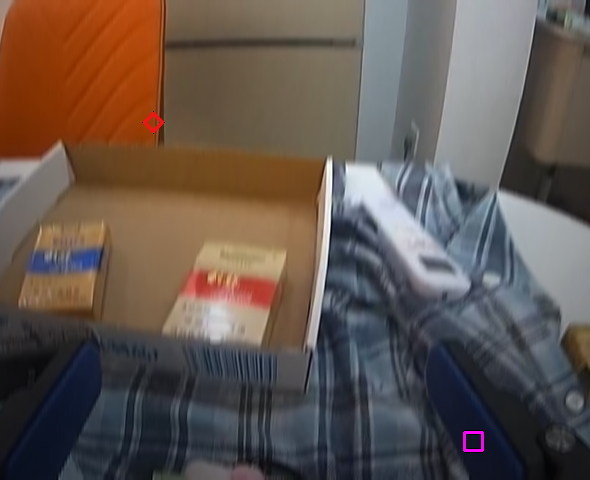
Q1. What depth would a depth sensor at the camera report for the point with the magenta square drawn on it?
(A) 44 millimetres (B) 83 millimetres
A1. B

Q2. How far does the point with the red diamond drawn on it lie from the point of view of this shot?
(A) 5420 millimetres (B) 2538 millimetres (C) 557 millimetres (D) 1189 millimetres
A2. C

